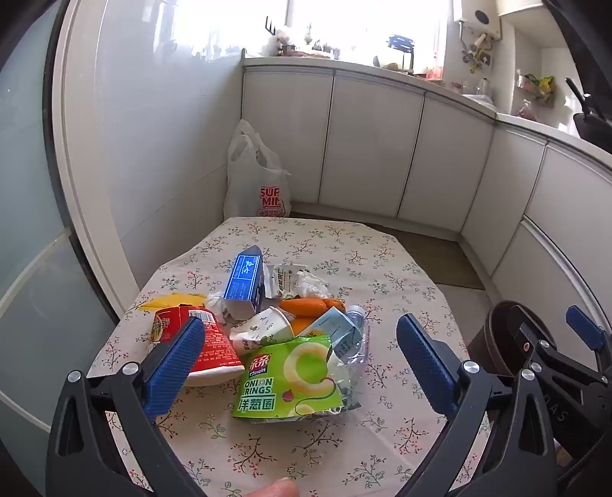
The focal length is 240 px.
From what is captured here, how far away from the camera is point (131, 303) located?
35.2 centimetres

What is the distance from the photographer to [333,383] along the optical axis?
0.704 ft

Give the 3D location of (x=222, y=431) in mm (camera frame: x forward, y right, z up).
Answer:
(213, -95, -215)

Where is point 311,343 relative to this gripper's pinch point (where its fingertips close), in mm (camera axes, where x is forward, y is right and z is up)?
(127, 11, -69)

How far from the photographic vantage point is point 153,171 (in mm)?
503

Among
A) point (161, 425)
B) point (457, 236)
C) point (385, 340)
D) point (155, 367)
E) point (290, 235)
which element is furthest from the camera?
point (457, 236)

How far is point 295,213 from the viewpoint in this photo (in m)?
1.184

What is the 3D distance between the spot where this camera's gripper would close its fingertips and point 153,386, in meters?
0.088

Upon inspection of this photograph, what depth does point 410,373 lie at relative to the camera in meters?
0.296

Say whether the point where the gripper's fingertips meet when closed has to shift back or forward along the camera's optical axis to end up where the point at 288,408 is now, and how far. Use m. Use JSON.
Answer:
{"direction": "forward", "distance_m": 0.077}

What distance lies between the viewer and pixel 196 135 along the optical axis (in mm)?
650

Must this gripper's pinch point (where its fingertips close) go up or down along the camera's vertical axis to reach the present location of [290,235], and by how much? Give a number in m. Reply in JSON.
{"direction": "up", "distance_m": 0.077}

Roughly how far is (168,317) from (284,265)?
23.4cm

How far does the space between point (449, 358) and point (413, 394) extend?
27.8 centimetres

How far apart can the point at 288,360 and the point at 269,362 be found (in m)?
0.024

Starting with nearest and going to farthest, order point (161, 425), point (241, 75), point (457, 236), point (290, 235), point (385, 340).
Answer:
point (161, 425), point (385, 340), point (290, 235), point (241, 75), point (457, 236)

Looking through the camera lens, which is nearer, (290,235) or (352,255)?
(352,255)

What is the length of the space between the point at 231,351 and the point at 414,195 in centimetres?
107.4

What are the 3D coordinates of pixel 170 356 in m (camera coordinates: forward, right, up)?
(0.075, -0.051, -0.040)

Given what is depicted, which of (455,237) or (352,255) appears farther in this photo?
(455,237)

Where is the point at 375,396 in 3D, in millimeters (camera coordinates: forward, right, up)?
(268, 100, -196)

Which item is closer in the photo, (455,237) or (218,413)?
(218,413)

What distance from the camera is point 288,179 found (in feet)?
3.549

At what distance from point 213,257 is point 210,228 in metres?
0.469

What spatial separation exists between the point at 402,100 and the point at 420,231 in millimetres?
672

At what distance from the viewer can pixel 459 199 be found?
3.231 ft

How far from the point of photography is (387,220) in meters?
1.137
